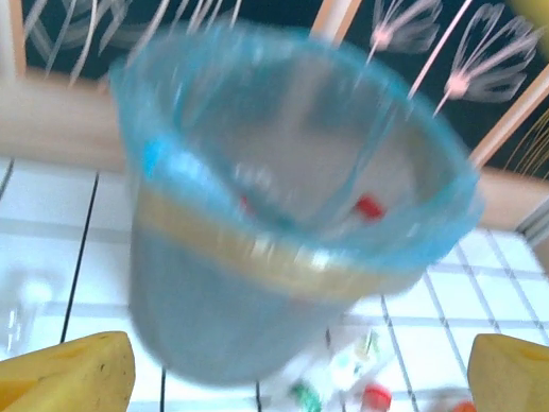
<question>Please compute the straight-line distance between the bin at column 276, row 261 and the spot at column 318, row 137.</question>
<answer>Around 0.251 meters.</answer>
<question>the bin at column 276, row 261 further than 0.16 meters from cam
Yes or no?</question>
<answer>yes</answer>
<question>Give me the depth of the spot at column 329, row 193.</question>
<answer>It's roughly 0.469 meters from the lens.</answer>
